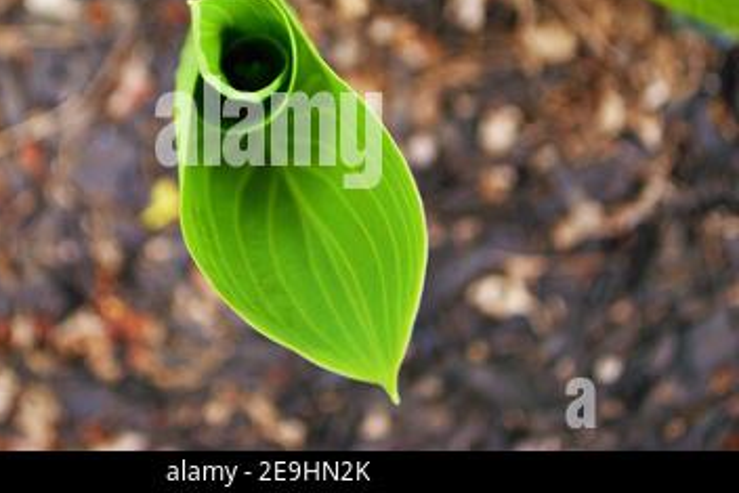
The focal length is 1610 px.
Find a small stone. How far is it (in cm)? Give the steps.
Position in the image: (502, 296)
Endpoints: (469, 290), (536, 303)
Size in the image = √((536 - 469)² + (303 - 290)²) = 68 px
Actual size ≈ 2.5 cm
Depth = focal length × actual size / size in the image = 1610 × 2.5 / 68 = 59.2 cm
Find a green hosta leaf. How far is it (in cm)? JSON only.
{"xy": [290, 215], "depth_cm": 38.9}
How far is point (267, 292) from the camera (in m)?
0.377
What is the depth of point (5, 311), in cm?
60.6
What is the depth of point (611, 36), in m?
0.575
